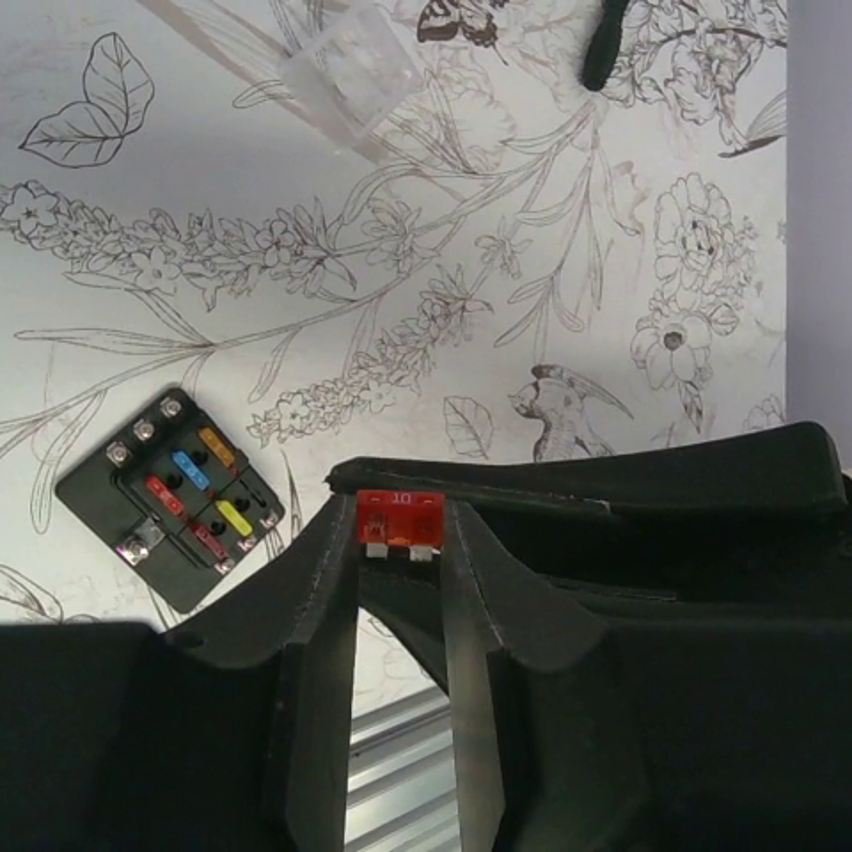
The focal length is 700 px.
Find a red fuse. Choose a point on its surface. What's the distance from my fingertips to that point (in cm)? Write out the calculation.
Where the fingertips would meet: at (379, 512), depth ~ 15.0 cm
Red fuse: at (396, 522), depth ~ 14.8 cm
Forward = object depth - fingertip depth = 14.8 - 15.0 = -0.2 cm
Right of the fingertips ~ 0.4 cm
Down from the fingertips ~ 0.2 cm
Total distance = sqrt(forward**2 + right**2 + down**2) = sqrt((-0.2)**2 + 0.4**2 + 0.2**2) = 0.5 cm
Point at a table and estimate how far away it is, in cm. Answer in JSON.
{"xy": [54, 355], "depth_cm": 29.2}
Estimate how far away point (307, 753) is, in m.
0.077
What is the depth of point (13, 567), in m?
0.289
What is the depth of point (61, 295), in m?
0.292
